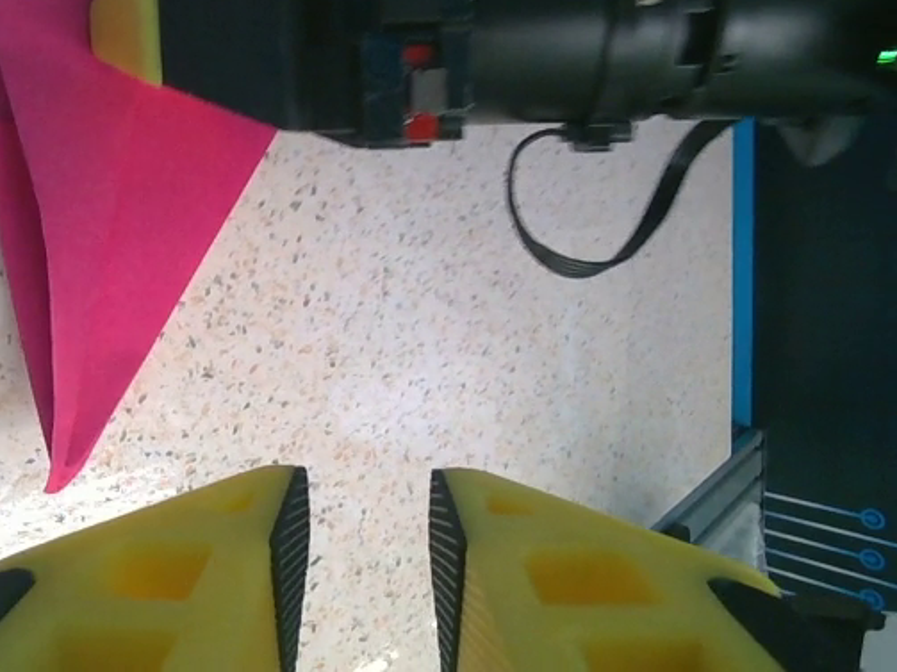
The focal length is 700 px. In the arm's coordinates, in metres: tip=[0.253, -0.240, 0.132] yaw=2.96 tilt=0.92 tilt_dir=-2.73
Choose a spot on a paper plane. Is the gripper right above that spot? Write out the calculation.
Paper plane: pixel (113, 211)
Going straight down, the gripper lands at: (25, 375)
Error right in the image ≈ 0.025 m
Error up in the image ≈ 0.042 m
Image right, in the arm's axes = (cos(yaw), sin(yaw)) = (cos(2.96), sin(2.96)) = (-0.984, 0.181)
Image up, in the arm's axes = (-sin(yaw), cos(yaw)) = (-0.181, -0.984)
Move = error right × image right + error up × image up = 0.025 × (-0.984, 0.181) + 0.042 × (-0.181, -0.984) = (-0.032, -0.037) m
New position = tip + move = (0.253, -0.240) + (-0.032, -0.037) = (0.221, -0.277) m
Distance to move = √((-0.032)² + (-0.037)²) = 0.049 m
Lined up (within 0.02 m)? 0.049 ≥ 0.02, so no
